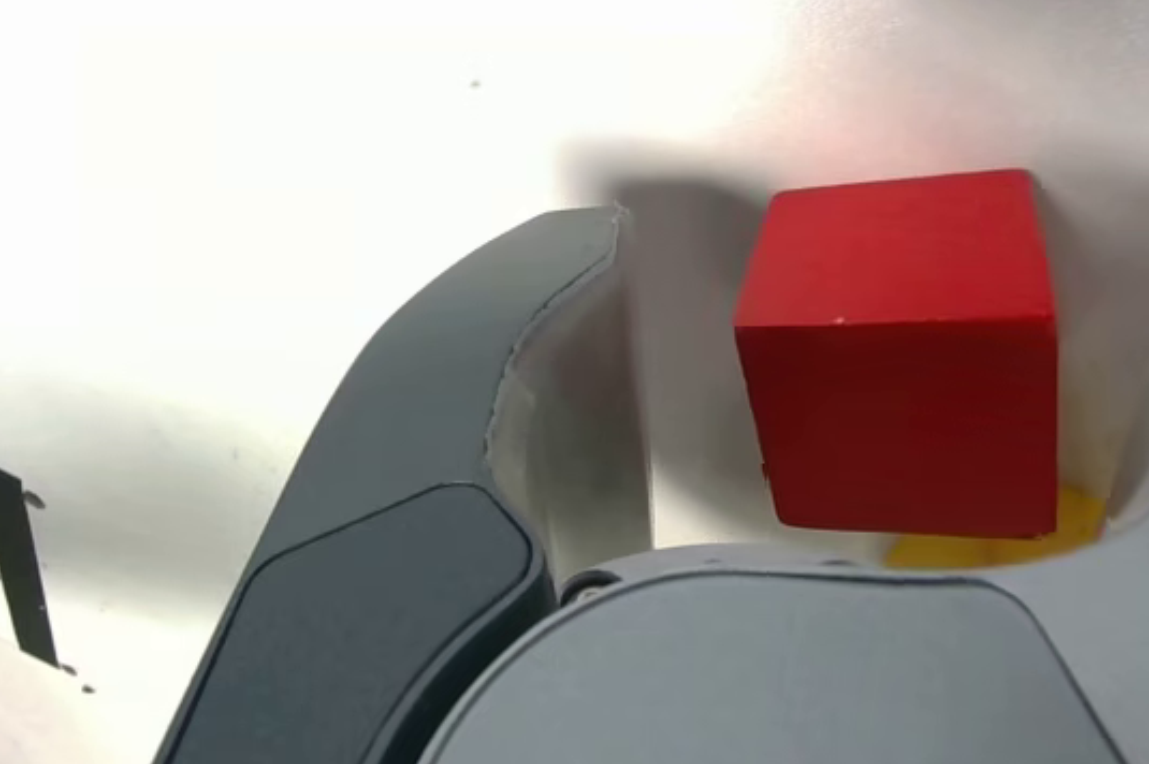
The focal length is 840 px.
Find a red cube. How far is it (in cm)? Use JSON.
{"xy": [894, 322], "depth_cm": 10.6}
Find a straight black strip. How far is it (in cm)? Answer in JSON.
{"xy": [1, 490], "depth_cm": 29.3}
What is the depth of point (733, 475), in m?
0.186
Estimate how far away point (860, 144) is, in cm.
13.6
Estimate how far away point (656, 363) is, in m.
0.174
